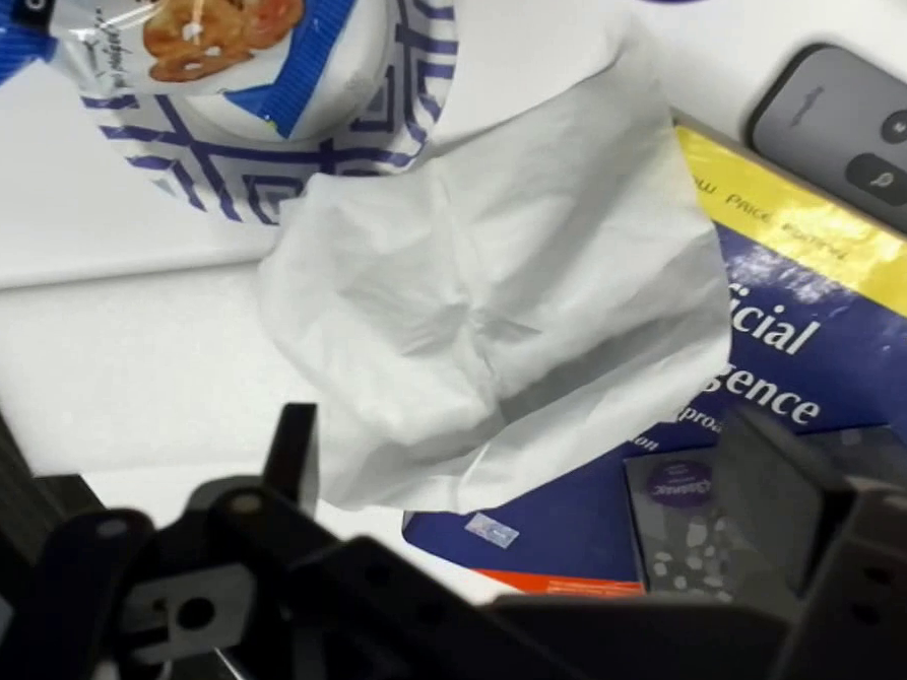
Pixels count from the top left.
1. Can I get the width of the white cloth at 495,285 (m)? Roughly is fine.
0.18 metres
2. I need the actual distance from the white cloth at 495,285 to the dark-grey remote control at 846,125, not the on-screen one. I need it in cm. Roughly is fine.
15 centimetres
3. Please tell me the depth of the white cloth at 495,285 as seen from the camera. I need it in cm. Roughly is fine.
34 centimetres
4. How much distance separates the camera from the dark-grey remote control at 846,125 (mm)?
293 millimetres
